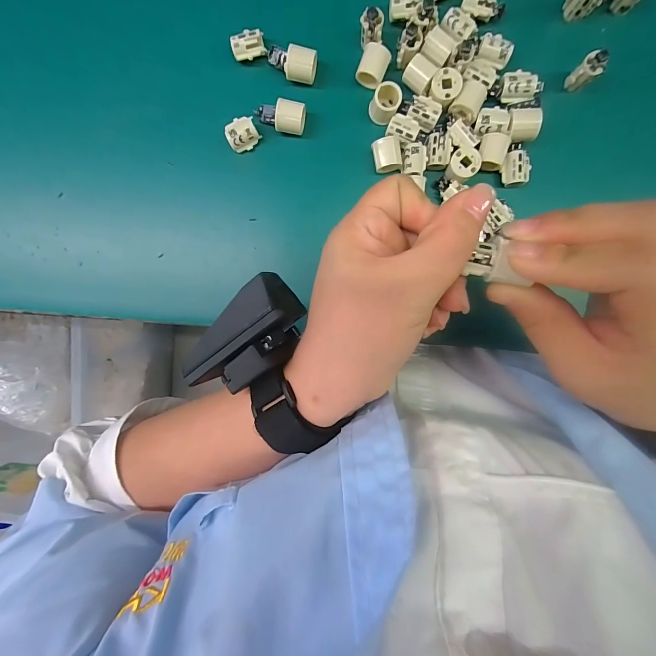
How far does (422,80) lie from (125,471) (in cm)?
32.0

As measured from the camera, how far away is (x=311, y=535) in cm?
13.0

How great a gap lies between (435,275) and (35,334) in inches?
37.95

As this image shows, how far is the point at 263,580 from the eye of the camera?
0.393 ft

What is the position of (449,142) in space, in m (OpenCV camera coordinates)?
(0.085, -0.130, 0.236)

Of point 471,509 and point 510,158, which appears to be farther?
point 510,158

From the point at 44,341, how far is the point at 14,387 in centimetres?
14.3

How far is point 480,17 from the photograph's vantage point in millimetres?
229

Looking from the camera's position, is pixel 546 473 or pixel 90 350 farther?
pixel 90 350

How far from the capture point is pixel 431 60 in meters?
0.23

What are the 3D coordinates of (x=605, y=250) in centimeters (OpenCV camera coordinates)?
(9.9, -2.8, 12.0)

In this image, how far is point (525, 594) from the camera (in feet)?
0.42

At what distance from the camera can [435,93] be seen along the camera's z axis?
0.752 feet

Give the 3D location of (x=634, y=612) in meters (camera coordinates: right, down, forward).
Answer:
(0.108, 0.100, 0.118)

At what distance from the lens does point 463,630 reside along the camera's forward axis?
12.4 cm

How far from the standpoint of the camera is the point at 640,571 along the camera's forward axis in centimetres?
12.7

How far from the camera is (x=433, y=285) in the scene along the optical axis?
140mm

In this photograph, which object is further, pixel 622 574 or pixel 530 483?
pixel 530 483

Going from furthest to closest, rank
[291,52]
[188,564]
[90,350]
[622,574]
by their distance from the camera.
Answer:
[90,350] > [291,52] > [188,564] > [622,574]

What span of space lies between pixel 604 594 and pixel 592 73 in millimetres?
288

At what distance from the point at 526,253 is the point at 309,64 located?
20.2 centimetres

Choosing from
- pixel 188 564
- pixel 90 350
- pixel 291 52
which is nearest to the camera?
pixel 188 564

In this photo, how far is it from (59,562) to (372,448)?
15.7 cm
